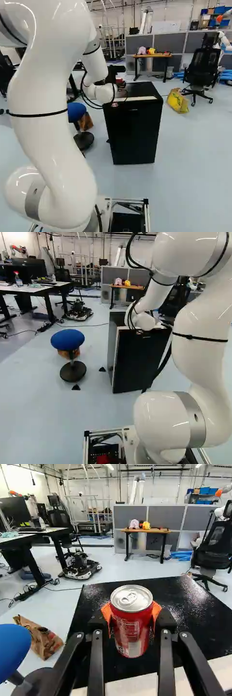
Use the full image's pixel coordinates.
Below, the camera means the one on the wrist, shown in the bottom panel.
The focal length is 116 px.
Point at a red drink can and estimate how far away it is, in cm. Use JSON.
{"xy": [132, 624], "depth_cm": 13.9}
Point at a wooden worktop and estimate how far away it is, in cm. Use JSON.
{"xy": [163, 530], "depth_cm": 239.1}
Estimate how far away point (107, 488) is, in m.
5.867
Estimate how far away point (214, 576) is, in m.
2.222
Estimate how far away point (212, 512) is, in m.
1.945
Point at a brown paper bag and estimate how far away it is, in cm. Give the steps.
Location: (39, 640)
Edge pixels: (14, 616), (55, 652)
Apparent size = sqrt((55 - 14)^2 + (652 - 616)^2) = 55 px
Real size: about 44.5 cm
Depth = focal length * real size / apparent size = 116 * 44.5 / 55 = 93.9 cm
